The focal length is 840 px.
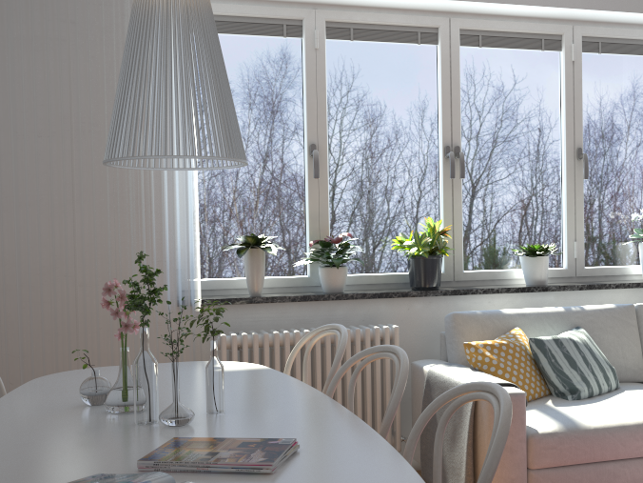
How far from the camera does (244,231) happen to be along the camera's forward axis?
442 centimetres

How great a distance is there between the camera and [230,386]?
8.44 feet

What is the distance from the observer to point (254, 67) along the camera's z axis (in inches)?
175

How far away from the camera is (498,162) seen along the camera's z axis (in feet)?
15.5

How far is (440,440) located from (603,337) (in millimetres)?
2696

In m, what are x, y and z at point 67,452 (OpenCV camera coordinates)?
(-0.54, 0.45, 1.82)

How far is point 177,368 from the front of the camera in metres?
2.04

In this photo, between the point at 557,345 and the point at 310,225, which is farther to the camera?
the point at 310,225

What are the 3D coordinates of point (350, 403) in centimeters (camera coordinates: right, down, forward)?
(8, 45, 234)

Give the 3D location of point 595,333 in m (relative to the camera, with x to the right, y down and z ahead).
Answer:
(1.38, 0.47, 4.16)

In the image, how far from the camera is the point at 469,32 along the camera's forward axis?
4.68m

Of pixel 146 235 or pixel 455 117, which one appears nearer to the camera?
pixel 146 235

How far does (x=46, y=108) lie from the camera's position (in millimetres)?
3905

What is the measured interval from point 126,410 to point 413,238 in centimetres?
267

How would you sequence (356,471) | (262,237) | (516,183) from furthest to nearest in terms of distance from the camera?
1. (516,183)
2. (262,237)
3. (356,471)

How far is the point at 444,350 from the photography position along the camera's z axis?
13.7 ft

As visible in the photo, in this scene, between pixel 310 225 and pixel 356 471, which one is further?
pixel 310 225

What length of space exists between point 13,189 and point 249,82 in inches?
50.5

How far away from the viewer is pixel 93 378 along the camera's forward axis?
2328mm

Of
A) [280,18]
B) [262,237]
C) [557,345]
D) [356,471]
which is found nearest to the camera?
[356,471]

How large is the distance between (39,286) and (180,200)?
0.73 meters

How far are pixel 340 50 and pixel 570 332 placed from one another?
1899mm

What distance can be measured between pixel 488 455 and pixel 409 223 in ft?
10.4
